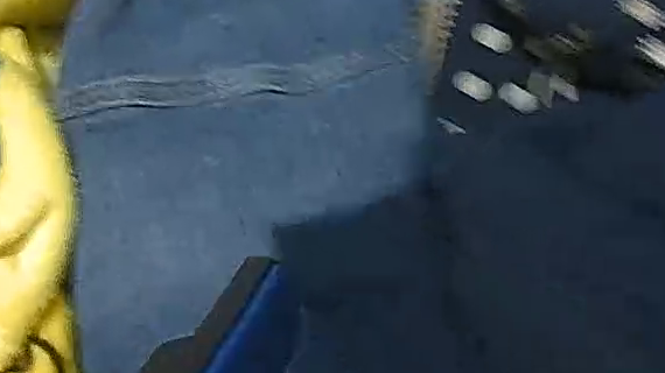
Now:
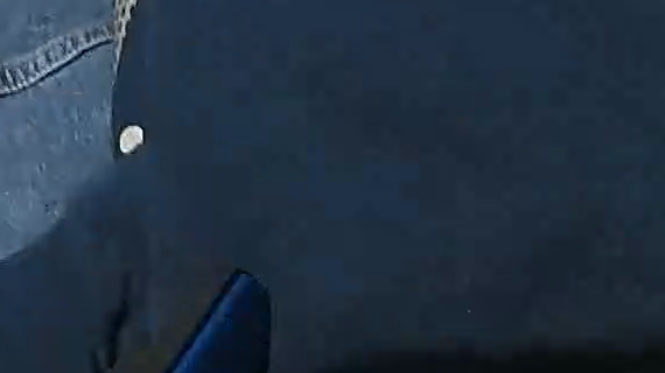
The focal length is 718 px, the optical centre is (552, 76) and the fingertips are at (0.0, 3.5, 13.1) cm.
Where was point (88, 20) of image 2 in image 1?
[367, 44]
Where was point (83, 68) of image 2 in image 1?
[372, 81]
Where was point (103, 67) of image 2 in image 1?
[395, 82]
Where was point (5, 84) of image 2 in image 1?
[294, 85]
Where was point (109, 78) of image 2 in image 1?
[412, 92]
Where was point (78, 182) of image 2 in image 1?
[382, 170]
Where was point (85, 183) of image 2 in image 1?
[391, 172]
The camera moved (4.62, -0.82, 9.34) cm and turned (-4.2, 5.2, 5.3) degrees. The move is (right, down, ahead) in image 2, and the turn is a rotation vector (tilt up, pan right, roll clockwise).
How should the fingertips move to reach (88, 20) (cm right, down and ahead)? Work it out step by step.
Same point in image 1: (367, 44)
Lens distortion: too large to triangulate
Depth ≈ 21.2 cm
Right of the camera ≈ -16.2 cm
Down from the camera ≈ -2.0 cm
From the fingertips = (right, down, depth) - fingertips = (-16.2, -2.0, 21.2) - (0.0, 3.5, 13.1) = (-16.2, -5.5, 8.1) cm
Would the fingertips close on that exact spot? no
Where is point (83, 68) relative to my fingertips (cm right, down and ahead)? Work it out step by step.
Same point in image 1: (372, 81)
Lens distortion: too large to triangulate
Depth ≈ 19.9 cm
Right of the camera ≈ -15.4 cm
Down from the camera ≈ -0.3 cm
From the fingertips = (right, down, depth) - fingertips = (-15.4, -0.3, 19.9) - (0.0, 3.5, 13.1) = (-15.4, -3.8, 6.8) cm
Would the fingertips close on that exact spot? no
